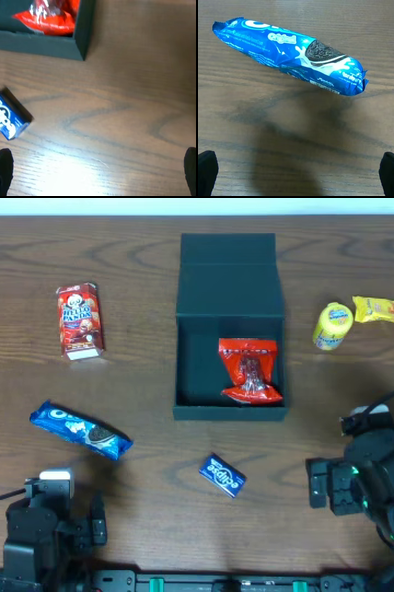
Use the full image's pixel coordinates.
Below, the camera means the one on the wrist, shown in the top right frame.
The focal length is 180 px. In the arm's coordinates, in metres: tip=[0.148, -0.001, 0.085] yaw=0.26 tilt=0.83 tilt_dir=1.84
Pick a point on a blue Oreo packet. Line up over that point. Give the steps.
Blue Oreo packet: at (291, 54)
Spot straight below the gripper: (296, 164)
Offset right in the picture: about -0.007 m
Offset up in the picture: about 0.111 m
Picture right, in the arm's axes = (cos(yaw), sin(yaw)) = (cos(0.26), sin(0.26)) = (0.966, 0.257)
Picture up, in the arm's axes = (-sin(yaw), cos(yaw)) = (-0.257, 0.966)
Move = offset right * picture right + offset up * picture up = -0.007 * (0.966, 0.257) + 0.111 * (-0.257, 0.966) = (-0.035, 0.105) m
Goal = tip + move = (0.148, -0.001) + (-0.035, 0.105) = (0.113, 0.104) m
Distance to move = sqrt((-0.035)^2 + 0.105^2) = 0.111 m
Lined up before the move (within 0.02 m)? 0.111 >= 0.02, so no
